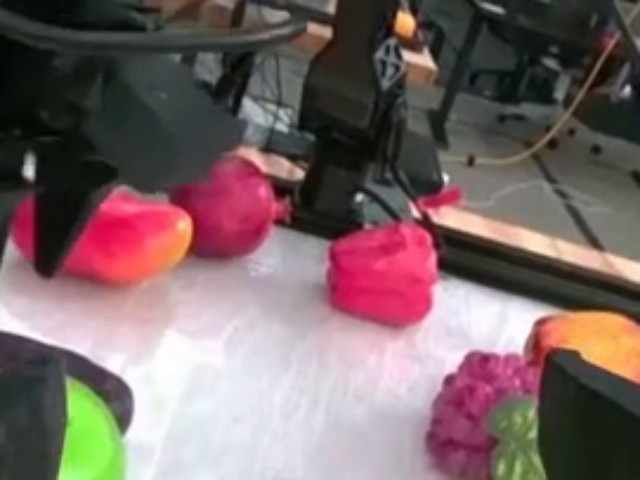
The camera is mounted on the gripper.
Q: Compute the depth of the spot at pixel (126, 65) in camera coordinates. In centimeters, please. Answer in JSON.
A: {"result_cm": 29}
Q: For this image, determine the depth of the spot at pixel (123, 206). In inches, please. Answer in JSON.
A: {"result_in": 19}
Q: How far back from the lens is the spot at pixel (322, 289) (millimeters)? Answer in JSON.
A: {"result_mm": 604}
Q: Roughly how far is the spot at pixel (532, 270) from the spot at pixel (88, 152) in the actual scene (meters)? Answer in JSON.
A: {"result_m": 0.52}
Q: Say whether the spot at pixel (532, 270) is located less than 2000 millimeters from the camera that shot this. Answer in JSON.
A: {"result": true}
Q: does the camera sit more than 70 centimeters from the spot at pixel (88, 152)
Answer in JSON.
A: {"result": false}
